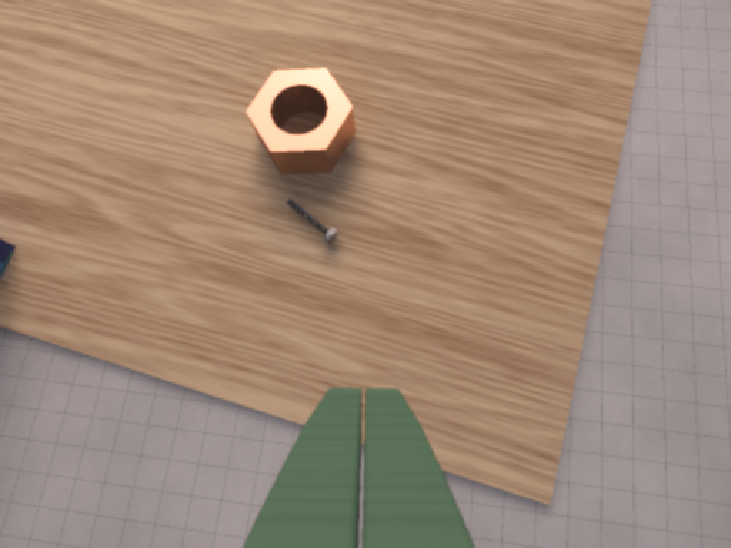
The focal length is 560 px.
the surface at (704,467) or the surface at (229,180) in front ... The surface at (704,467).
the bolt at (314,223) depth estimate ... 9.1 inches.
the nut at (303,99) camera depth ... 9.6 inches.
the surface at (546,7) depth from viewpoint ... 10.4 inches.
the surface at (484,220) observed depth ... 9.2 inches.
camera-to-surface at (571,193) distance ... 9.3 inches.
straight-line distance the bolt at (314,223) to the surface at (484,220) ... 2.8 inches.
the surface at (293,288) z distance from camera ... 9.0 inches.
